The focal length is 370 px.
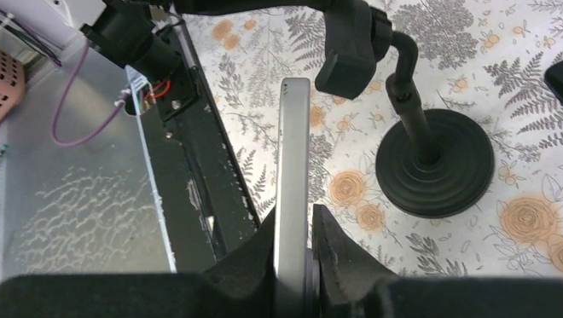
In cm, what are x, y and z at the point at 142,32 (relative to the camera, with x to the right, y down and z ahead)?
(-19.2, -17.5, 52.7)

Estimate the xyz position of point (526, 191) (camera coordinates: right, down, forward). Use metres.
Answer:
(0.219, 0.029, 0.314)

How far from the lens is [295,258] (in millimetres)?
82

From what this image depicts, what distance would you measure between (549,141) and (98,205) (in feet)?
1.95

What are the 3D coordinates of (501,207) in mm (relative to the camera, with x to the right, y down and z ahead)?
(199, 44, 320)

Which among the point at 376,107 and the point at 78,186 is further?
the point at 78,186

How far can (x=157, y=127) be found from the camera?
0.59 m

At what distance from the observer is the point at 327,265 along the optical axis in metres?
0.09

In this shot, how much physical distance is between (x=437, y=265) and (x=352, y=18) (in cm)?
24.4

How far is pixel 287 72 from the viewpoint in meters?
0.50

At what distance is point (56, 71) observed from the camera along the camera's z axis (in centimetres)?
82.1

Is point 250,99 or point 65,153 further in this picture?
point 65,153

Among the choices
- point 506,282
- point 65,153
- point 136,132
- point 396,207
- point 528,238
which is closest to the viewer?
point 506,282

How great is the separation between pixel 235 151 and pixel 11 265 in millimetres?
457

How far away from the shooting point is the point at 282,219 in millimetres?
85

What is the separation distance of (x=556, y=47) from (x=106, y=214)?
0.61m

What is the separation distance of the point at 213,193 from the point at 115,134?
256mm

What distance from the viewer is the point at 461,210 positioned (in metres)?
0.33

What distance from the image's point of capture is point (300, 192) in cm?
8.6

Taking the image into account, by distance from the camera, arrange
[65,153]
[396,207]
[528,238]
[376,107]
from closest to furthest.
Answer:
[528,238] < [396,207] < [376,107] < [65,153]

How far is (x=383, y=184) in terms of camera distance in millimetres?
368

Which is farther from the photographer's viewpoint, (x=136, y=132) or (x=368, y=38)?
(x=136, y=132)

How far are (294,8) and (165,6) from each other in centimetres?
38.5
